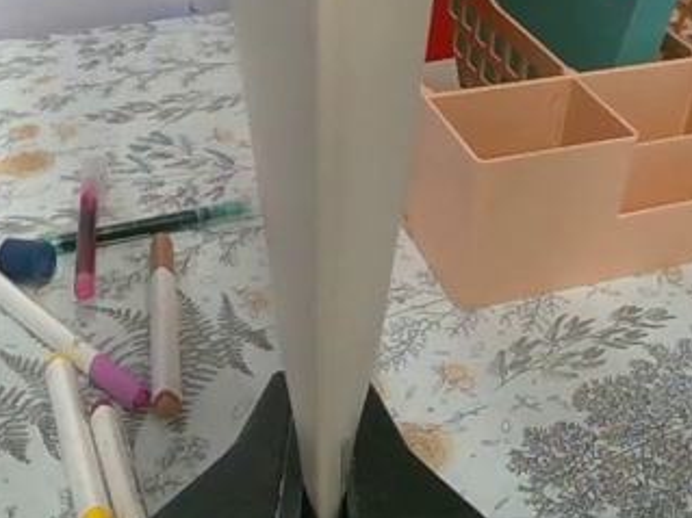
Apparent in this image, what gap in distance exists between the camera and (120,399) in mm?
409

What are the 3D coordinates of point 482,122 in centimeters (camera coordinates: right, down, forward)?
(7.0, -7.0, 47.7)

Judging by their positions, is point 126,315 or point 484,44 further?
point 484,44

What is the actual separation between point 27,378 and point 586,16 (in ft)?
1.163

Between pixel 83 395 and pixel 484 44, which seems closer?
pixel 83 395

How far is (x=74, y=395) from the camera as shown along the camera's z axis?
15.97 inches

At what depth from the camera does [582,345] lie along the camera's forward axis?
0.452 m

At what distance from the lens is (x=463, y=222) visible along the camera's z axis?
0.444 m

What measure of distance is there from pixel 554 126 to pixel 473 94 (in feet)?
0.185

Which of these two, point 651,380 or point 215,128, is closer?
point 651,380

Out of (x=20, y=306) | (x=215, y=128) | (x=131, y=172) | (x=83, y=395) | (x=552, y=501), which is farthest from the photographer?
(x=215, y=128)

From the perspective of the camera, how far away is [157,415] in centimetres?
40.5

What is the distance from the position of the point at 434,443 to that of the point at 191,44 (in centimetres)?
41.0

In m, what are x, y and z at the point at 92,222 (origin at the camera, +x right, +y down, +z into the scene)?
(-0.133, -0.019, 0.489)

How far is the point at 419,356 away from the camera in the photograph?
0.442m

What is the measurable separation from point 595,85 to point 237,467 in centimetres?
42.6

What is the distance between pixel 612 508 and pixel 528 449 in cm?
4.2

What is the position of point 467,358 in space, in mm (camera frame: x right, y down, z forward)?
(57, 47, 443)

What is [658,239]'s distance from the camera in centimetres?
48.5

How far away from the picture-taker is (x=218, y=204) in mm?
534

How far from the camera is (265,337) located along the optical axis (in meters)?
0.449

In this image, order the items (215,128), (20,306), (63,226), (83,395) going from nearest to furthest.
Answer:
1. (83,395)
2. (20,306)
3. (63,226)
4. (215,128)

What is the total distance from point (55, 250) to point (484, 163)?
223 millimetres
